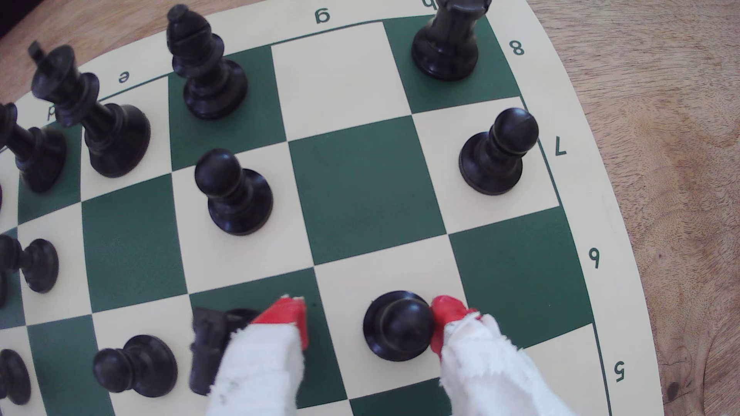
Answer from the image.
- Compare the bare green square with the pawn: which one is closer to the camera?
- the pawn
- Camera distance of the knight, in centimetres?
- 9.7 centimeters
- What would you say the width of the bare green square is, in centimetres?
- 3.7 centimeters
